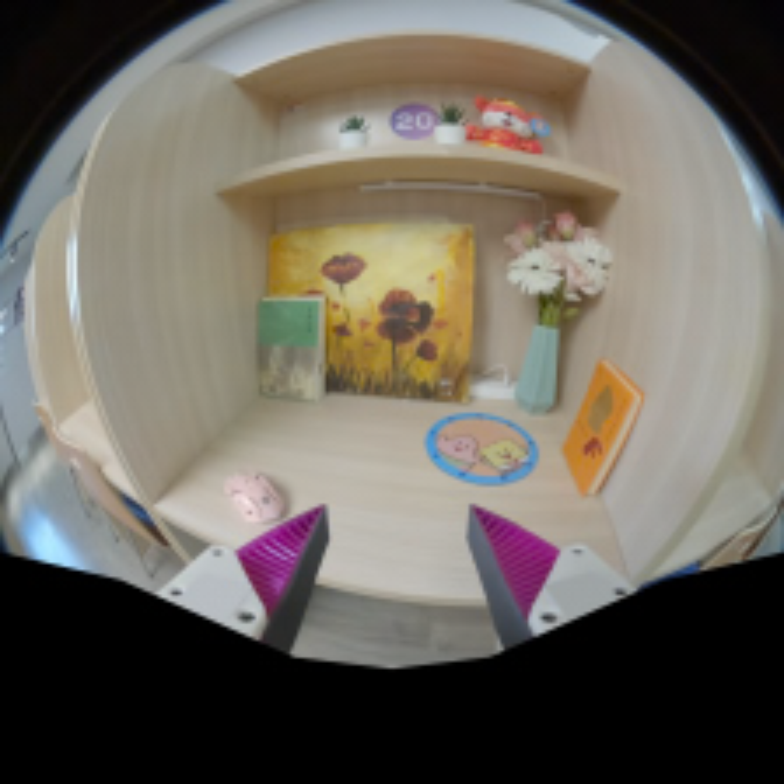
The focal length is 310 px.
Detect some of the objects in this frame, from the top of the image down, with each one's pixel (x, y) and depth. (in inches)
- flower bouquet: [561, 260], 17.7 in
- yellow flower painting: [397, 295], 25.3 in
- green book: [292, 330], 26.3 in
- teal vase: [537, 383], 23.4 in
- white power strip: [481, 386], 27.9 in
- orange book: [610, 407], 14.8 in
- round blue placemat: [442, 463], 20.0 in
- pink computer mouse: [253, 495], 15.1 in

